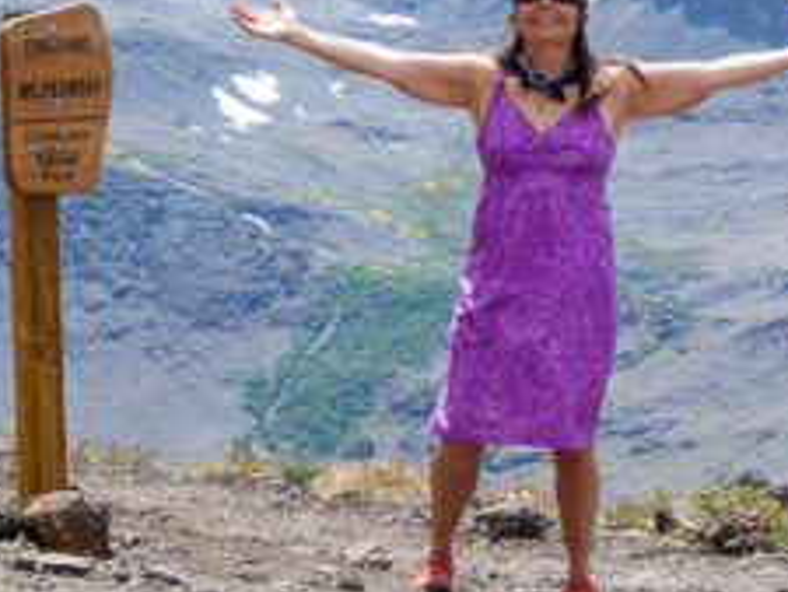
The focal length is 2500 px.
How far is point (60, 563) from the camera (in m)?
11.777
